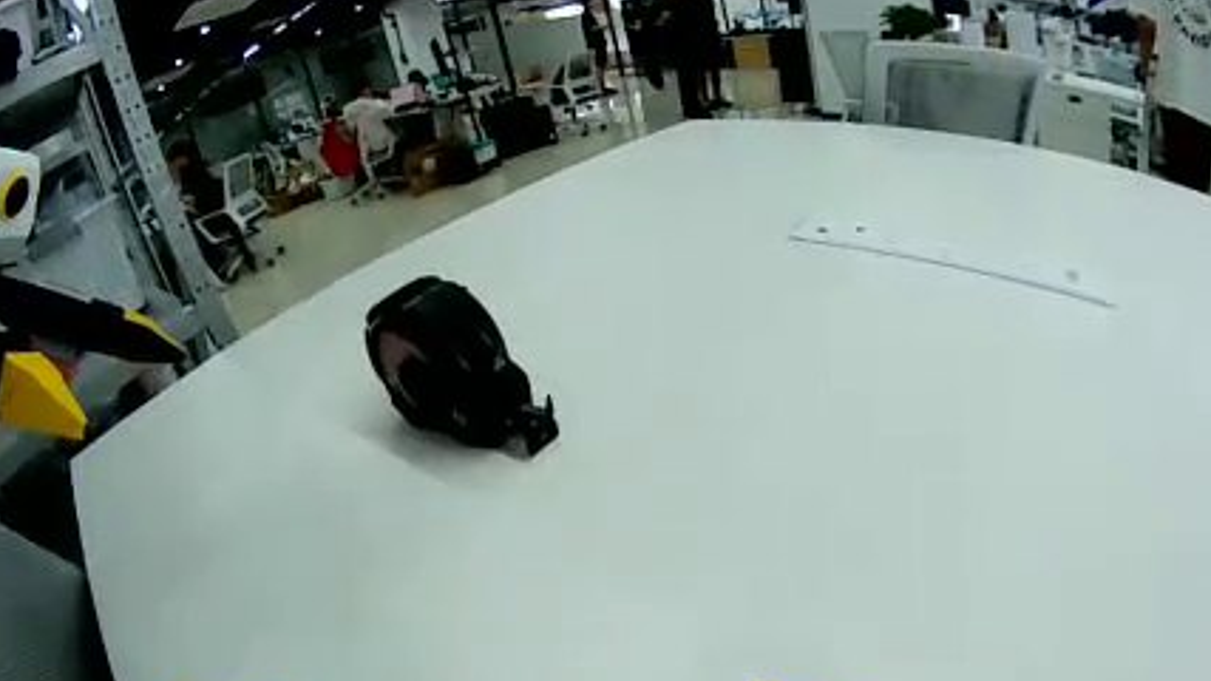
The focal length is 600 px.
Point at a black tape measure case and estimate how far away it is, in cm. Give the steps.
Position in the image: (438, 350)
Edges: (395, 293), (501, 444)
Apparent size = sqrt((501 - 395)^2 + (444 - 293)^2) = 184 px
Physical size: about 10.1 cm
Depth = focal length * physical size / apparent size = 600 * 10.1 / 184 = 32.9 cm
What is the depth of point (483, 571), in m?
0.259
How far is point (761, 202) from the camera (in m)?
0.572
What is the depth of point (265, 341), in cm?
58.2
